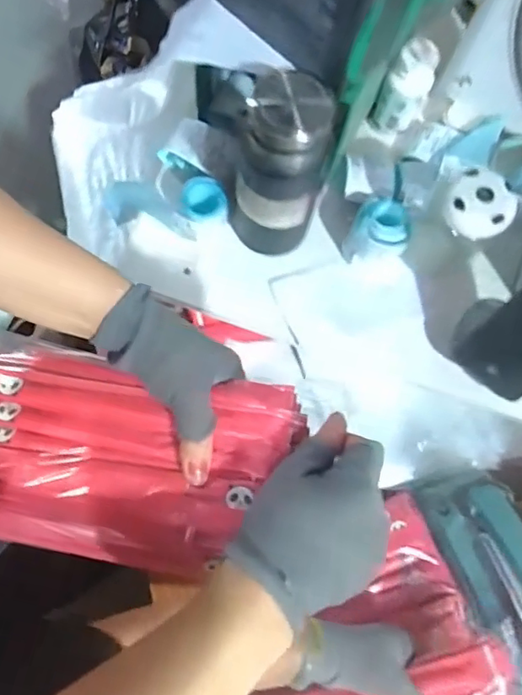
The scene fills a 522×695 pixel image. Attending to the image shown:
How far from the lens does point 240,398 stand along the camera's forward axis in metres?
0.38

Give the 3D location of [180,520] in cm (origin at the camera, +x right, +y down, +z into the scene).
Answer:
(-5.5, 11.2, 36.8)

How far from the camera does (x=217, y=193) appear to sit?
0.59m

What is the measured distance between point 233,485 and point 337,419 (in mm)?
83

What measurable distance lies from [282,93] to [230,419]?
0.26 m

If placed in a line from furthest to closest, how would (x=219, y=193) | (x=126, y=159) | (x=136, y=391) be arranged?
1. (x=126, y=159)
2. (x=219, y=193)
3. (x=136, y=391)

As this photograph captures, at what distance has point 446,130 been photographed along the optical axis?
64.8 cm

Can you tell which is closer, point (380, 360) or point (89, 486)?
point (89, 486)

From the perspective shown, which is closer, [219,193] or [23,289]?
[23,289]

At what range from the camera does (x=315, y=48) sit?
467mm

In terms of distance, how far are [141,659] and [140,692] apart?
15 mm

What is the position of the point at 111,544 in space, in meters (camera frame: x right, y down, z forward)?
(-0.102, 0.132, 0.376)

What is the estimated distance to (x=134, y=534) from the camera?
0.37 meters

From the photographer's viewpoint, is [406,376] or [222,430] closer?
[222,430]

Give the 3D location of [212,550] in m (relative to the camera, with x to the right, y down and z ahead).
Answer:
(-0.033, 0.129, 0.365)

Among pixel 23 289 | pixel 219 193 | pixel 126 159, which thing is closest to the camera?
pixel 23 289

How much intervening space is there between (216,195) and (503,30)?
32.5cm

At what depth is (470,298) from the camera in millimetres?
623

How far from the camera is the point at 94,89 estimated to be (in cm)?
103.3

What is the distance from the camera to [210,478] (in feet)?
1.21

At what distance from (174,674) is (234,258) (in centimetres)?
43.7

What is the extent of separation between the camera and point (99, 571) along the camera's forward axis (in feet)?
1.93

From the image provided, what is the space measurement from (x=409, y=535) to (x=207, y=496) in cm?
34.7
